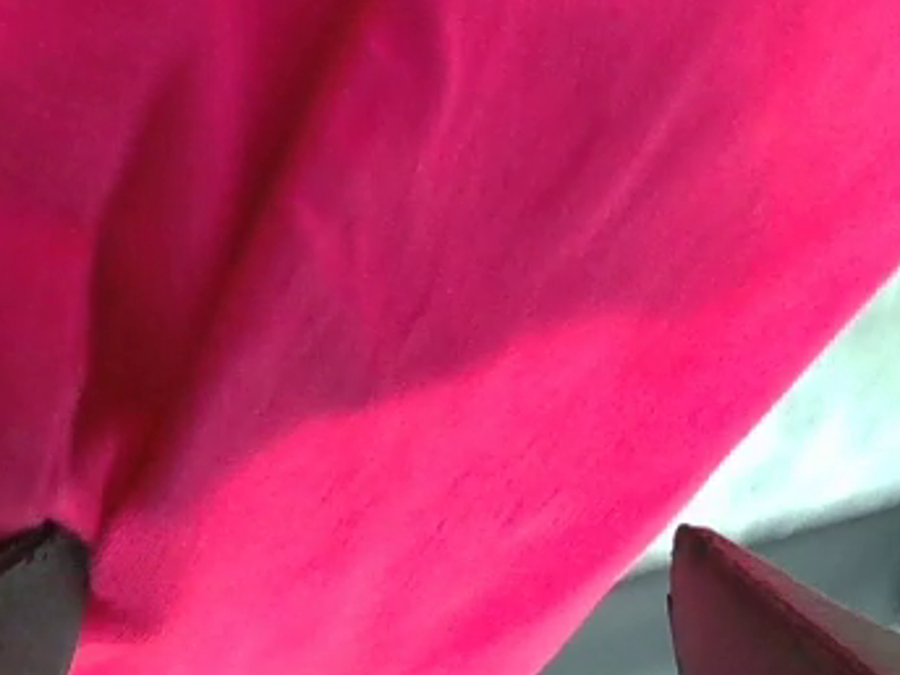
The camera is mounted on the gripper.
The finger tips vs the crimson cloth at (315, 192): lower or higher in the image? Lower.
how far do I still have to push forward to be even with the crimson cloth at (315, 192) 0.8 cm.
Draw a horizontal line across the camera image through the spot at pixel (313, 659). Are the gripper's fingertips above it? Yes.
